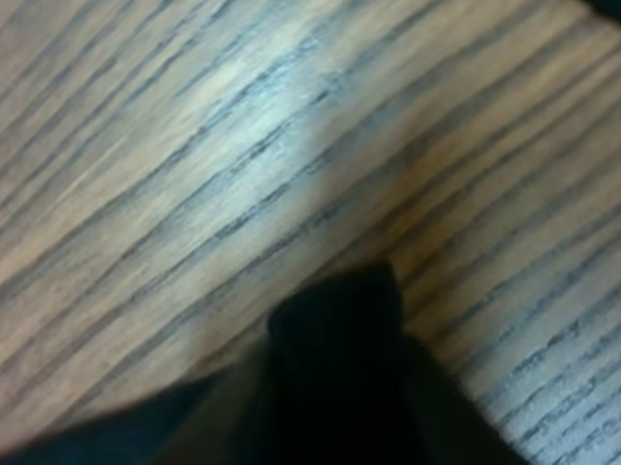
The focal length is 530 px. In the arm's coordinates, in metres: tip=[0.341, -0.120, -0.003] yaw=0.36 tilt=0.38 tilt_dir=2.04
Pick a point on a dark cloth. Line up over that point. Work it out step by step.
Dark cloth: pixel (335, 396)
Where the gripper would land: (337, 346)
Offset right in the image ≈ -0.001 m
Offset up in the image ≈ -0.010 m
Image right, in the arm's axes = (cos(yaw), sin(yaw)) = (cos(0.36), sin(0.36)) = (0.936, 0.352)
Image up, in the arm's axes = (-sin(yaw), cos(yaw)) = (-0.352, 0.936)
Move = offset right × image right + offset up × image up = -0.001 × (0.936, 0.352) + (-0.010) × (-0.352, 0.936) = (0.003, -0.010) m
Target = tip + move = (0.341, -0.120) + (0.003, -0.010) = (0.344, -0.130) m
Distance to move = √(0.003² + (-0.010)²) = 0.010 m
Lined up already (within 0.02 m)? 0.010 < 0.02, so yes
